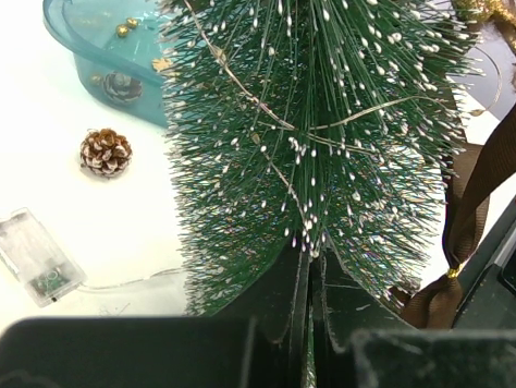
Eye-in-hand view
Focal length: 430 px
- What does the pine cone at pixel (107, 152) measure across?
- 4 cm.
